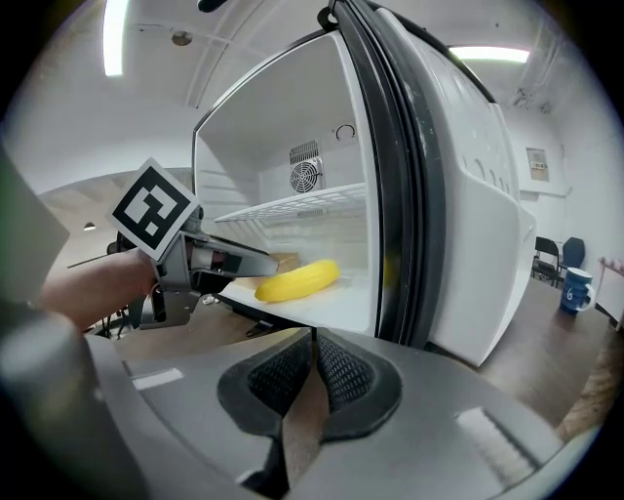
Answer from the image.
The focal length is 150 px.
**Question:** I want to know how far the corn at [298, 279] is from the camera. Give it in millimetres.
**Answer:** 251 millimetres

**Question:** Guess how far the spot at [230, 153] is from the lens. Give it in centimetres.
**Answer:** 35.1 centimetres

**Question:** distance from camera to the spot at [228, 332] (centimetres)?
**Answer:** 25.5 centimetres

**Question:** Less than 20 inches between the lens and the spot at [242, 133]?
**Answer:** yes

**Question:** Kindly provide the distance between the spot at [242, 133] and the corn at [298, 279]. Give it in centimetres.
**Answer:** 40.3 centimetres

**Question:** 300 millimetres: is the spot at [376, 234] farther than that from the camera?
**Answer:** no

